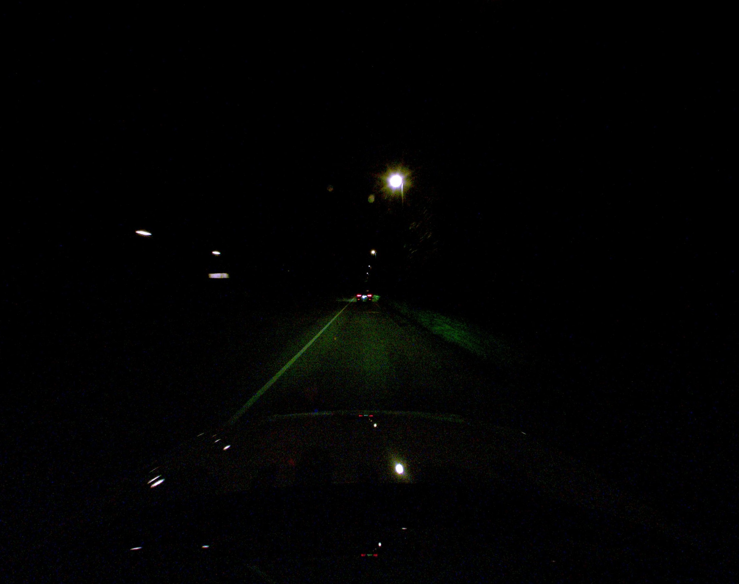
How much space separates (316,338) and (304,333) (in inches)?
49.8

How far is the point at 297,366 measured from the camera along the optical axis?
6.51 metres

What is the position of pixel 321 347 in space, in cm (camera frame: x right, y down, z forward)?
(-131, 150, 872)

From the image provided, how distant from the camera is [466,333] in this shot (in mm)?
7622

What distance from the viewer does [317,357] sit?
7.37 metres

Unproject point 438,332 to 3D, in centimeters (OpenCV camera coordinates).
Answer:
(209, 121, 972)

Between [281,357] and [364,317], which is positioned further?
[364,317]

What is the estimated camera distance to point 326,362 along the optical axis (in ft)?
22.7

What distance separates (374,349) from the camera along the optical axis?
8265 mm

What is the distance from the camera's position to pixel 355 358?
7201 millimetres

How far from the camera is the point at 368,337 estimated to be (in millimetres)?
10502

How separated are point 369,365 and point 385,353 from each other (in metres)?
1.27

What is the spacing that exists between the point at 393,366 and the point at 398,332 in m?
4.98

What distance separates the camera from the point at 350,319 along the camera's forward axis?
17.3 m

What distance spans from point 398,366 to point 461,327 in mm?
2493

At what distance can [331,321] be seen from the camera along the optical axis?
15.9 m

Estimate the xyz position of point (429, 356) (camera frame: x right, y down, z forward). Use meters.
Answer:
(1.37, 1.46, 7.36)

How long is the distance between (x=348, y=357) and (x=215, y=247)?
4985cm

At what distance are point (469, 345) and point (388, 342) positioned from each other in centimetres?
296
